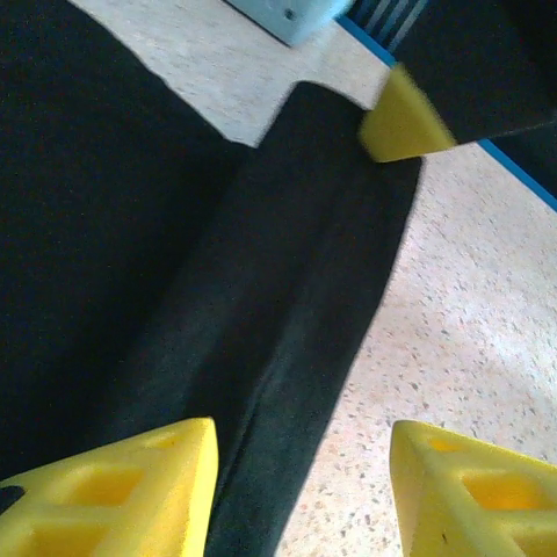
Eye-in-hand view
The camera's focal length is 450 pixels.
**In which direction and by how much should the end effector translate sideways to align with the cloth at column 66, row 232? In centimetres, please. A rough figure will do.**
9 cm to the left

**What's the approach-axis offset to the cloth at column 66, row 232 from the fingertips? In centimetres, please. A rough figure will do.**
10 cm

